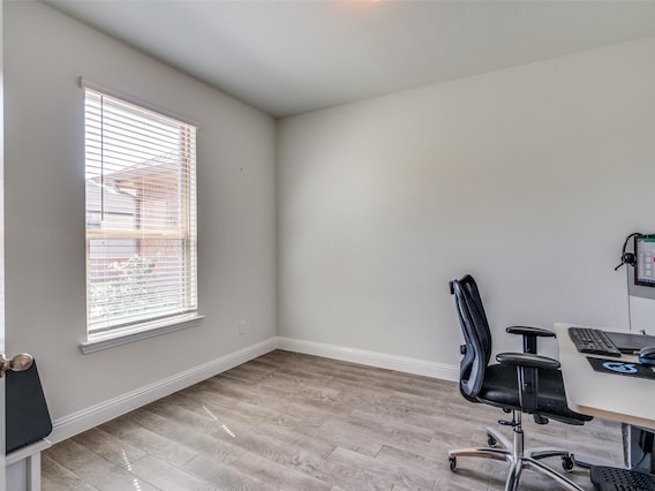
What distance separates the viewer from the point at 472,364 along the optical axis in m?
1.67

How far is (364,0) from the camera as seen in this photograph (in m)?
1.93

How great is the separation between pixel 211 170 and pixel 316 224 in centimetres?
121

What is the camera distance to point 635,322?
227 centimetres

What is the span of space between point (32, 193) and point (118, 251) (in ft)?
1.97

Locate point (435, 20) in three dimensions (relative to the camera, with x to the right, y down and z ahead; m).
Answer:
(0.71, -1.49, 2.10)

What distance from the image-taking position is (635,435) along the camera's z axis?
1.51m

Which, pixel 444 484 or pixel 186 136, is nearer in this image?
pixel 444 484

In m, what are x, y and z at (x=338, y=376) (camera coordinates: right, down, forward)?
(0.11, 1.23, 3.01)

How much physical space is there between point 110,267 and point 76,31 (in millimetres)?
1575

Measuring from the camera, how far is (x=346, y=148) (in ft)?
11.1

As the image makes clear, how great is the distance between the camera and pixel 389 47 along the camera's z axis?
7.89 feet

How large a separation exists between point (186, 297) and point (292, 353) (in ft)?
4.53

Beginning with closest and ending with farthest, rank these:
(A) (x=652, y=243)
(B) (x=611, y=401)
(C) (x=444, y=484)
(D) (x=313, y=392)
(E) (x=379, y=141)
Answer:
1. (B) (x=611, y=401)
2. (C) (x=444, y=484)
3. (A) (x=652, y=243)
4. (D) (x=313, y=392)
5. (E) (x=379, y=141)

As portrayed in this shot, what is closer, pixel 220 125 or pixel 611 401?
pixel 611 401

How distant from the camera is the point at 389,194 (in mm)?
3159

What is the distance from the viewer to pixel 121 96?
233 centimetres

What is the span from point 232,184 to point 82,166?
129 cm

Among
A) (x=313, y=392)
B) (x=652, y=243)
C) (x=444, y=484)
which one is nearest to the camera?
(x=444, y=484)

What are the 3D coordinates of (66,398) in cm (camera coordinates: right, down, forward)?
(-165, 97, 206)

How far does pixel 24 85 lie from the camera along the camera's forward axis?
189cm

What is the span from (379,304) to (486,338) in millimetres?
1493
